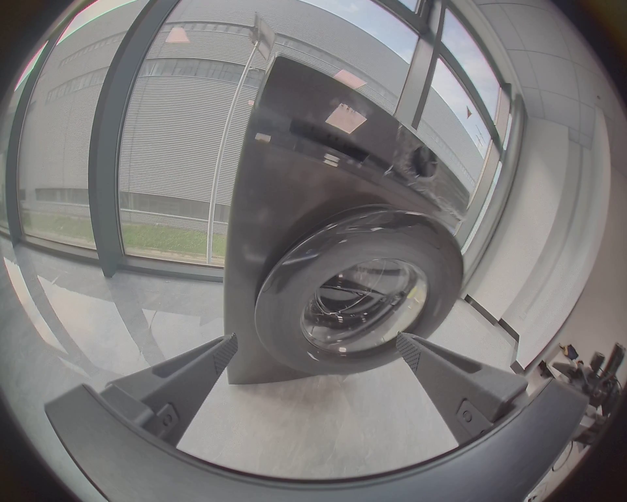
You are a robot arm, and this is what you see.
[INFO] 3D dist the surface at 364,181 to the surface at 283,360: 41.6 cm
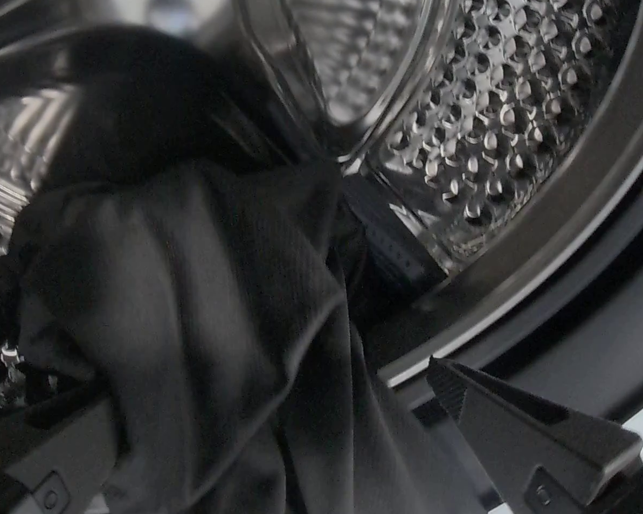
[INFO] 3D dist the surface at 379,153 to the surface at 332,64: 11.3 cm
